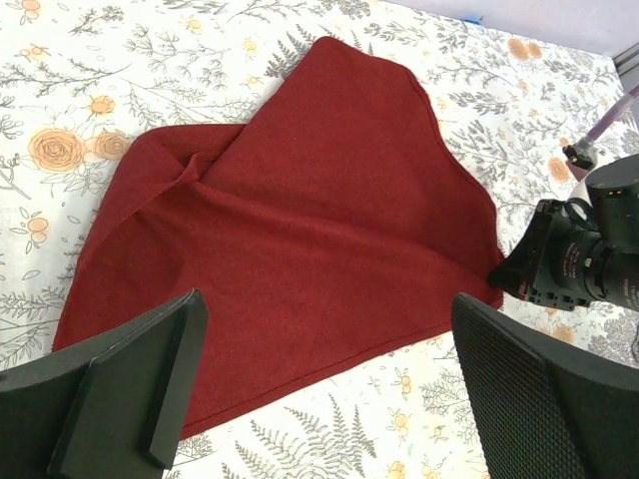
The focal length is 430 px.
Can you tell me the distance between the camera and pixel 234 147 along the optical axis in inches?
15.47

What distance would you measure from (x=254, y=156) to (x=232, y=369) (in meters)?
0.19

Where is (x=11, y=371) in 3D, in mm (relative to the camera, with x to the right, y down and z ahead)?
(-57, 24, 80)

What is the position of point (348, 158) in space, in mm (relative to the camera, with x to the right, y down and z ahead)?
(32, -86, 457)

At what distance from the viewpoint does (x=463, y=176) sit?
0.51 meters

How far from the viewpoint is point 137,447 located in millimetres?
99

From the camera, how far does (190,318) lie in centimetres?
13.3

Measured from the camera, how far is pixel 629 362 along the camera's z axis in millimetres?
544

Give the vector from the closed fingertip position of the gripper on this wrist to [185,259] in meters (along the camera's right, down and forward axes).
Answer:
(-0.114, -0.003, 0.214)

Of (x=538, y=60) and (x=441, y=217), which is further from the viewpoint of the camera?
(x=538, y=60)

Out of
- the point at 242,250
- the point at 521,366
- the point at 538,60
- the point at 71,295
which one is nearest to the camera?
the point at 521,366

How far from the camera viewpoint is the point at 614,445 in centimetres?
6.1

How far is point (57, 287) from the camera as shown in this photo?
1.059ft

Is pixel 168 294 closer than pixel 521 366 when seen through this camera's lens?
No

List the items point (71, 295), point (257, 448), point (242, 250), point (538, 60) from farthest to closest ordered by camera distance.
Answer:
point (538, 60), point (242, 250), point (257, 448), point (71, 295)

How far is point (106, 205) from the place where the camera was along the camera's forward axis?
1.119ft

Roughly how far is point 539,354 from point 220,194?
324 mm

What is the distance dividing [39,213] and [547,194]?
0.58 metres

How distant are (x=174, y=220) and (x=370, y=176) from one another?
21.0 cm

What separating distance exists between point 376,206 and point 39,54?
0.33m

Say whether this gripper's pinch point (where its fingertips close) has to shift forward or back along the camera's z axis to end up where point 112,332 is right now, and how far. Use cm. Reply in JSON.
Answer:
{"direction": "back", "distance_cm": 4.4}

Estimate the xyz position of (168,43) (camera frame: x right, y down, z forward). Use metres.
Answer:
(-0.146, -0.190, 0.420)

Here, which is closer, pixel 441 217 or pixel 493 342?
pixel 493 342

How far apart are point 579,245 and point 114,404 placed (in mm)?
382

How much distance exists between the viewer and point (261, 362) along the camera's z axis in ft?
1.19

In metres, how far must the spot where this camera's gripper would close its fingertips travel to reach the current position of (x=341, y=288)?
0.27

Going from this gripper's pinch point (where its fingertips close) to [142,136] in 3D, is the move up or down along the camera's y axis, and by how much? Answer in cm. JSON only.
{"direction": "up", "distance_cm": 10.9}
